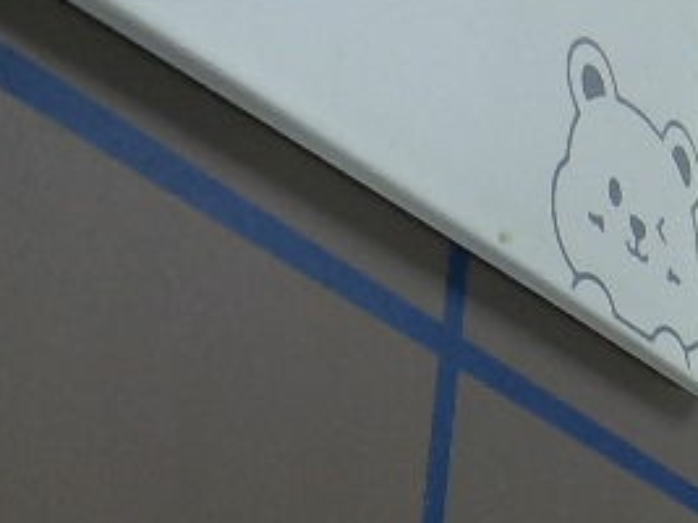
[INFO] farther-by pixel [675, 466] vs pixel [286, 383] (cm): 16.1
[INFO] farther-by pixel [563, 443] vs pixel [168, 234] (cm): 12.3
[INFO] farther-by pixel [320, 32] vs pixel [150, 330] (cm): 6.7
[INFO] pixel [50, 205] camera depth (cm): 24.6
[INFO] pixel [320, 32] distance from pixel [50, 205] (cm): 10.9
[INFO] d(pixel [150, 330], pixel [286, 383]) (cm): 4.5
